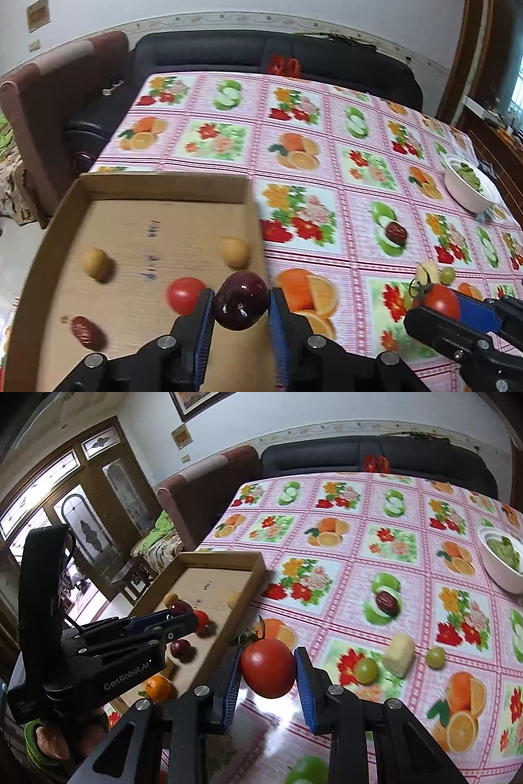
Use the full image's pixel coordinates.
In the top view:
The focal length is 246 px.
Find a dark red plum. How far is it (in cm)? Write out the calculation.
Position in the image: (240, 306)
Endpoints: (218, 323), (262, 278)
Apparent span = sqrt((262 - 218)^2 + (323 - 278)^2) = 63 px
True span: about 3.0 cm
Distance from the camera = focal length * true span / apparent span = 246 * 3.0 / 63 = 11.7 cm
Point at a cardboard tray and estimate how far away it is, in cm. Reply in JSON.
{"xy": [158, 180], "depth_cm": 25.3}
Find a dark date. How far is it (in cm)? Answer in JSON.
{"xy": [85, 332], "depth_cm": 15.5}
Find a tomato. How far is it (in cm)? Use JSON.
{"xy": [184, 295], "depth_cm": 17.6}
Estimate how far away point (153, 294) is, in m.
0.20
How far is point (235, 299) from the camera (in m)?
0.11
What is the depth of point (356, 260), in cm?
24.3
